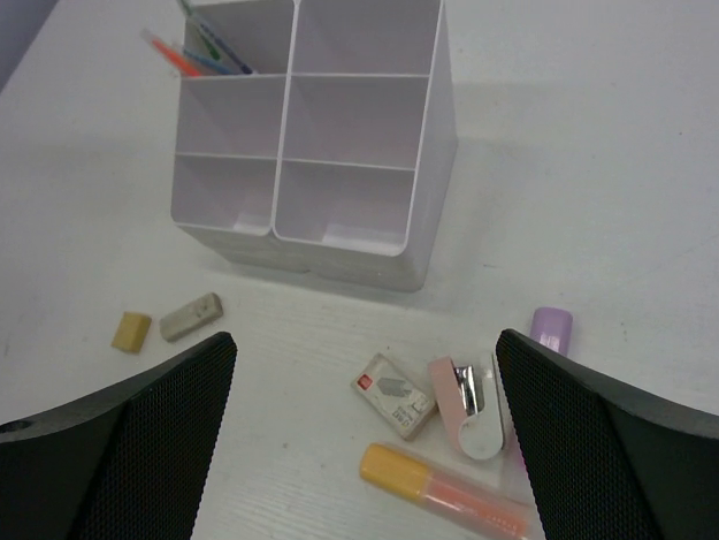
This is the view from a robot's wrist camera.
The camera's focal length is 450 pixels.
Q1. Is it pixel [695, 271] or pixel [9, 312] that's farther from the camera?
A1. Looks like pixel [9, 312].

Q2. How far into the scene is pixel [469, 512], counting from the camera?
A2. I'd say 0.256 m.

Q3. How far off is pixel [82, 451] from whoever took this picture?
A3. It's 0.071 m away.

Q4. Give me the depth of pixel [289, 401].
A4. Depth: 0.332 m.

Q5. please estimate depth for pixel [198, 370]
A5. Approximately 0.119 m.

